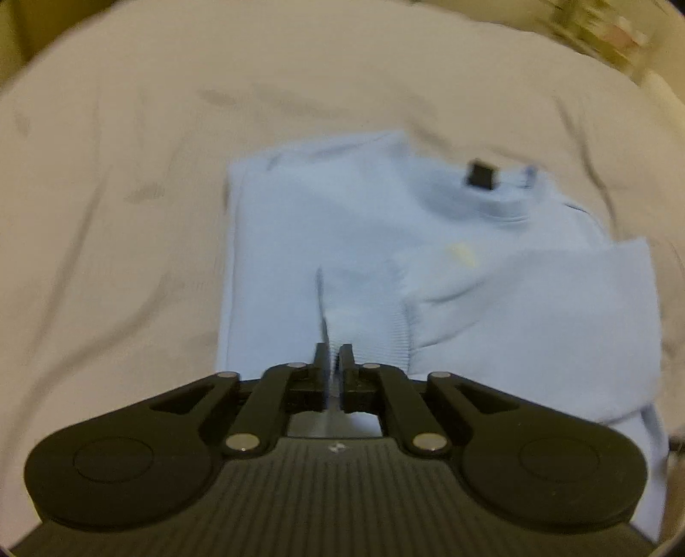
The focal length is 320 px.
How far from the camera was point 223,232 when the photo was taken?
20.5 cm

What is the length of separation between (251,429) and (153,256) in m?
0.167

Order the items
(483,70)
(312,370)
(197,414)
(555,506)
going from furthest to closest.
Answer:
1. (483,70)
2. (312,370)
3. (197,414)
4. (555,506)

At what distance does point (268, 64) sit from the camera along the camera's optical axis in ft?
1.017

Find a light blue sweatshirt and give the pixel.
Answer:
[326, 214]

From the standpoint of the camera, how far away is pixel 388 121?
29.4 cm

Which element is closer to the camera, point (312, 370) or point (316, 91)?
point (312, 370)

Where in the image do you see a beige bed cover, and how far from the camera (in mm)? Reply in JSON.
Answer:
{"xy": [107, 214], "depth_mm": 194}

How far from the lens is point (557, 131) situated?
1.200 ft

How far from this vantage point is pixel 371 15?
457 millimetres

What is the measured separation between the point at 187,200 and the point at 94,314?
106 millimetres

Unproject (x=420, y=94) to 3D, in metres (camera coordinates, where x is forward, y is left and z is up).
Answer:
(0.333, -0.095, 0.224)

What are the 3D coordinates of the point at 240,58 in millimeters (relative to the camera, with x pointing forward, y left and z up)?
(309, 122, 268)

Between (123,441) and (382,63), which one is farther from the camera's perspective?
(382,63)

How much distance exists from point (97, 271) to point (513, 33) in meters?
0.943

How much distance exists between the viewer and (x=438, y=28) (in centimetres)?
47.9

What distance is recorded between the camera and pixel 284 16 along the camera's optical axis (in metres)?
0.397

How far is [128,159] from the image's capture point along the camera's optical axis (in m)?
0.218

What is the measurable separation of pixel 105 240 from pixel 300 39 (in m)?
0.370
